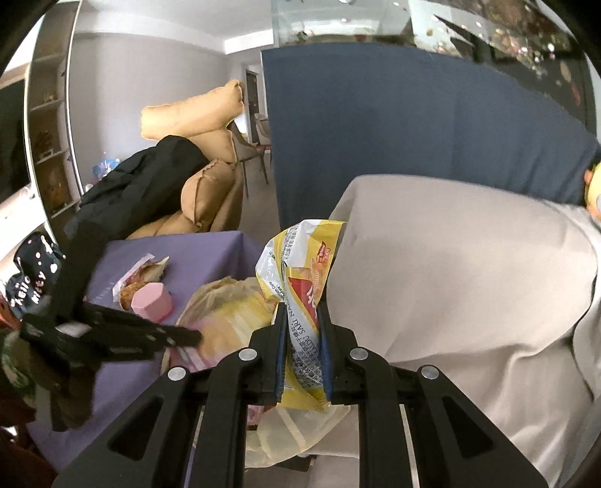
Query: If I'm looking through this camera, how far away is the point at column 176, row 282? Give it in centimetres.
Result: ~36.2 centimetres
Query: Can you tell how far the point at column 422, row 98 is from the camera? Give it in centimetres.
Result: ~30.9 centimetres
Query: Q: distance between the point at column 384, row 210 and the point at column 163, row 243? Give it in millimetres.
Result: ~502 millimetres
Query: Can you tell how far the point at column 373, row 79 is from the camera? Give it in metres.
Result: ~0.312 metres
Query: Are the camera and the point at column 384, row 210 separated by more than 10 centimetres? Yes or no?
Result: yes
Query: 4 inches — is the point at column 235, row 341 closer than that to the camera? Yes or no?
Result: no
